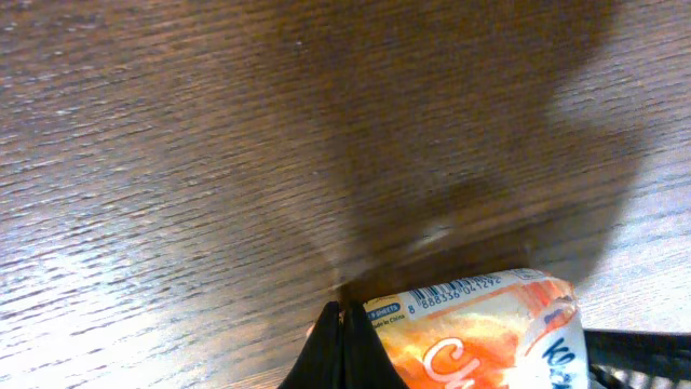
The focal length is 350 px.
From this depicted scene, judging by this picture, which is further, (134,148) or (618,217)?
(618,217)

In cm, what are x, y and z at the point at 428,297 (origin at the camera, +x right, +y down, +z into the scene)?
(2.3, 2.9, 9.8)

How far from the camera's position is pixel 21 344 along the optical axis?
0.09 m

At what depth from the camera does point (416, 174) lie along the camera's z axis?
8.9 centimetres

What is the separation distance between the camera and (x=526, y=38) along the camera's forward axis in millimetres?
79

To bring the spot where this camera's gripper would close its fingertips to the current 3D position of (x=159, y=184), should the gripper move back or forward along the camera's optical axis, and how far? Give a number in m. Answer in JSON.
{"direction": "back", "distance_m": 0.019}

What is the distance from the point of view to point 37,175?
0.228 feet

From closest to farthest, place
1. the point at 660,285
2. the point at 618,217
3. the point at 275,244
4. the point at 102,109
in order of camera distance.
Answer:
the point at 102,109
the point at 275,244
the point at 618,217
the point at 660,285

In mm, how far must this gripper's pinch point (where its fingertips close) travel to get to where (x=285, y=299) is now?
17

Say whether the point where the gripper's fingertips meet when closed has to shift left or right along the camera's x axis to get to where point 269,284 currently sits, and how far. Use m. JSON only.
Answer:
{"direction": "left", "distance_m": 0.020}

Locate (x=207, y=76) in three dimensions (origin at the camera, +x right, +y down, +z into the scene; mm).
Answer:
(-27, -23, 68)

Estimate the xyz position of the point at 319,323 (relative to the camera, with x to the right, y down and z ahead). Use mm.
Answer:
(-6, 29, 79)

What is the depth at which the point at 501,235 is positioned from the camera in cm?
10.5

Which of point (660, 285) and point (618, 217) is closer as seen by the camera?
point (618, 217)

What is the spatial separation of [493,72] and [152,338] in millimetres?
111

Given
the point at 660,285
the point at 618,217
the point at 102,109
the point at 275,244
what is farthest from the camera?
the point at 660,285

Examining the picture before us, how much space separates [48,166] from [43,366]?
5.8 centimetres

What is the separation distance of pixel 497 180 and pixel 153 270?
9.2 centimetres

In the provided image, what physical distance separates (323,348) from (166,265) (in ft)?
0.15

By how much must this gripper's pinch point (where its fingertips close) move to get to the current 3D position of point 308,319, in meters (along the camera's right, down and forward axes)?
(-0.010, 0.003, 0.009)

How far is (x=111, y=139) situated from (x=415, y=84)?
6.4 cm

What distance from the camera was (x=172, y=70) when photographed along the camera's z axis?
0.218ft

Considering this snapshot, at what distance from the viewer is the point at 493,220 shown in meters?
0.10

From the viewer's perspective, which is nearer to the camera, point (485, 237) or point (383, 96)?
point (383, 96)

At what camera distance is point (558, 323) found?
3.81 inches

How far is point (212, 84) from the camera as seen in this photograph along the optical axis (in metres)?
0.07
